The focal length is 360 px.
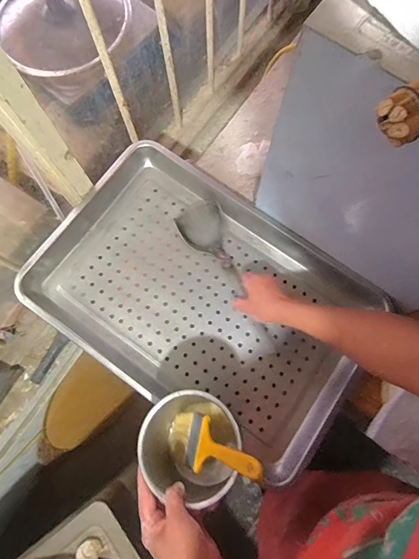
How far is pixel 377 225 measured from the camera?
540 millimetres

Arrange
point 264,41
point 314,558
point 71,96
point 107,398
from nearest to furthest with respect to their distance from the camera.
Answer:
point 314,558, point 71,96, point 264,41, point 107,398

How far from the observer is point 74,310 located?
27.08 inches

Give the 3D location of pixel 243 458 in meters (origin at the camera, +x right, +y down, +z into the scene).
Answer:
(0.040, 0.211, 0.431)

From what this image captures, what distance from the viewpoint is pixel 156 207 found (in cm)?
74.2

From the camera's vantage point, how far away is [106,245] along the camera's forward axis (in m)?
0.724

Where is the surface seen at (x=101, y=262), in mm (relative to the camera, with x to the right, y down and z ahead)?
(-211, -32, 713)

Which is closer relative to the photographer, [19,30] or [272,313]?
[272,313]

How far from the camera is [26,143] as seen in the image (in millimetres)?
548

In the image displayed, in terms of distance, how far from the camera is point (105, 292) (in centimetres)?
69.9

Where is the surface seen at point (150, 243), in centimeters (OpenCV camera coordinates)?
(-11.7, -7.2, 72.8)

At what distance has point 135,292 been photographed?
701 millimetres

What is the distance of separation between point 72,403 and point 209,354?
0.621 metres

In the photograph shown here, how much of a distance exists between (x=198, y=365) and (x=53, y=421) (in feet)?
2.057

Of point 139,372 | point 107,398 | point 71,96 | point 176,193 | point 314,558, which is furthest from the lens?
point 107,398

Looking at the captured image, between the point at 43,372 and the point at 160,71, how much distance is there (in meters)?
0.741

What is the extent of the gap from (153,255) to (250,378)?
299 mm

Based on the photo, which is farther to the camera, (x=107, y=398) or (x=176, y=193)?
(x=107, y=398)

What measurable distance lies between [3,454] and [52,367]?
0.776 feet

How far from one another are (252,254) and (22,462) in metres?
0.973

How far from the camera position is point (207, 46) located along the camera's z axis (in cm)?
86.4

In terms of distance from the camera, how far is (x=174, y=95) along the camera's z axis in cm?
84.3

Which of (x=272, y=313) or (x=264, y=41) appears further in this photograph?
(x=264, y=41)
